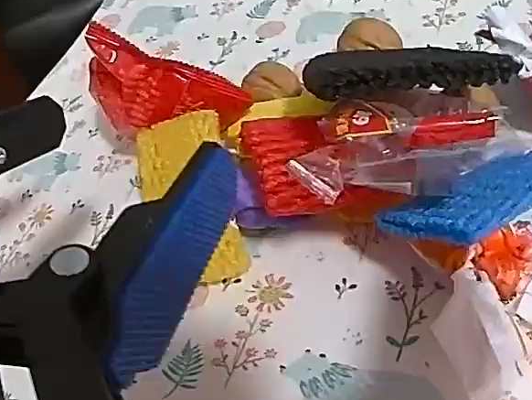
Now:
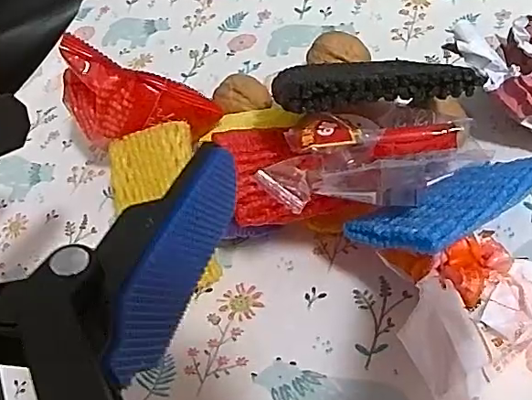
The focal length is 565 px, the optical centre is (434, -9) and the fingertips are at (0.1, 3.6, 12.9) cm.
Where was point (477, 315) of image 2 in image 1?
[512, 307]
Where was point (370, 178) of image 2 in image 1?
[405, 167]
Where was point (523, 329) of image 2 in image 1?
out of view
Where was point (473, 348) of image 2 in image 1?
[507, 341]
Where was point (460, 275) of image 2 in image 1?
[495, 267]
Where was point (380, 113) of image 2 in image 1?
[414, 101]
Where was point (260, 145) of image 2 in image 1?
[291, 133]
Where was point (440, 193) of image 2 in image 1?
[475, 183]
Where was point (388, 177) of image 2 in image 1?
[423, 166]
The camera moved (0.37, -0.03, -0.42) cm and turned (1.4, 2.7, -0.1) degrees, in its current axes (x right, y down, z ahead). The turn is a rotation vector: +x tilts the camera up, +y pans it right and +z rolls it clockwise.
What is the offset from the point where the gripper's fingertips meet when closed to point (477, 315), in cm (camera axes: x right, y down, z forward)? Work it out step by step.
Match in image 1: (512, 307)
Lens distortion: too large to triangulate
Depth by eye ≈ 16.7 cm
Right of the camera ≈ 1.4 cm
Down from the camera ≈ 10.9 cm
Offset = (right, down, depth) - fingertips = (1.4, 10.9, 16.7) - (0.1, 3.6, 12.9) = (1.3, 7.3, 3.8) cm
Would the fingertips close on that exact spot? no
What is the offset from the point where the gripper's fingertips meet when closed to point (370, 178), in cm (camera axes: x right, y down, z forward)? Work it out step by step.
Match in image 1: (405, 167)
Lens distortion: small
Corrected for the turn = (405, 167) rotated by (-1.4, -2.7, 0.1) degrees = (378, 183)
Disparity in x = 378 - 370 = 8 px, too small to triangulate
Depth by eye ≈ 18.3 cm
Right of the camera ≈ -2.2 cm
Down from the camera ≈ 6.3 cm
Offset = (right, down, depth) - fingertips = (-2.2, 6.3, 18.3) - (0.1, 3.6, 12.9) = (-2.3, 2.7, 5.4) cm
Would the fingertips close on that exact spot? no
